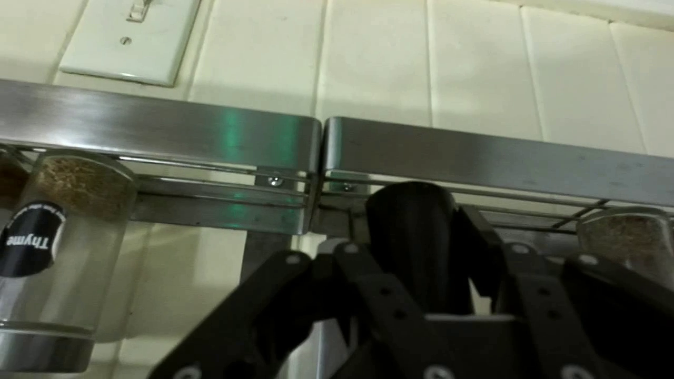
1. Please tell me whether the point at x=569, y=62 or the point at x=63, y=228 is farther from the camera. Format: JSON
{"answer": "point at x=569, y=62"}
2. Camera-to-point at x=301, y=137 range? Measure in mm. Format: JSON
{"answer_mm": 151}
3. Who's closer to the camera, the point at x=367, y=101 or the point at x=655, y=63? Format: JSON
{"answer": "point at x=367, y=101"}
